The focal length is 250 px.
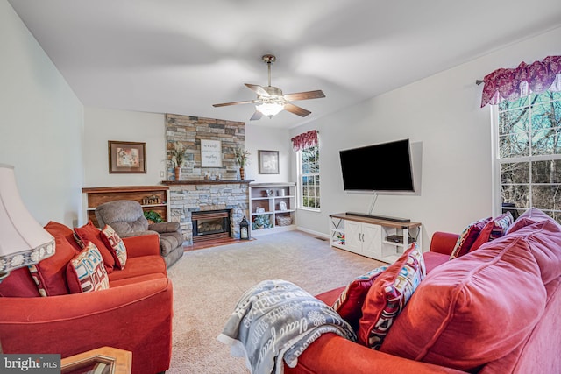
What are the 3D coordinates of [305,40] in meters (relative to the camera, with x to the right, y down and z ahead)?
(0.25, -1.44, 2.46)

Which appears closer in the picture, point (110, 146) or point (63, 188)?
point (63, 188)

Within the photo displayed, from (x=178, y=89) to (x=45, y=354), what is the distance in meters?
3.37

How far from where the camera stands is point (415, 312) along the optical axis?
29.3 inches

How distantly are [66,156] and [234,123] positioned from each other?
124 inches

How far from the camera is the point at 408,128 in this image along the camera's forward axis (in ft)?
12.1

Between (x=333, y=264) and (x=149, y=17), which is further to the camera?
(x=333, y=264)

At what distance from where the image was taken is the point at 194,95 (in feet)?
12.7

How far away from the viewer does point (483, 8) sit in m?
2.05

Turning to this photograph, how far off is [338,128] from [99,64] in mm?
3820

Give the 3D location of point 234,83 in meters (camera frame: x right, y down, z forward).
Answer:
(-0.63, -1.43, 3.45)

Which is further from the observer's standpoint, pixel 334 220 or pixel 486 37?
pixel 334 220

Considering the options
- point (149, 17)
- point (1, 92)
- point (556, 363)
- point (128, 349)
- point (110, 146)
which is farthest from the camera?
point (110, 146)

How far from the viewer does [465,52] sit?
9.04 ft

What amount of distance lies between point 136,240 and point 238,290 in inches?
49.2

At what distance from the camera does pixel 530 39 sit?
252cm

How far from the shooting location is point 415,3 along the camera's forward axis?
1975 mm

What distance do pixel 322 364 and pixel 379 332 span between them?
224 millimetres

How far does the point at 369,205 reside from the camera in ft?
14.2

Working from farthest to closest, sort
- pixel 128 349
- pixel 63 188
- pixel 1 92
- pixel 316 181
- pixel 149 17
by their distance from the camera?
pixel 316 181
pixel 63 188
pixel 149 17
pixel 1 92
pixel 128 349

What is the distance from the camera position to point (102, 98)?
3.99 m

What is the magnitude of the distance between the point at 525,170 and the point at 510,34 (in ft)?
4.58

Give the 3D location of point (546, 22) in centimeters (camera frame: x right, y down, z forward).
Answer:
(242, -150, 228)
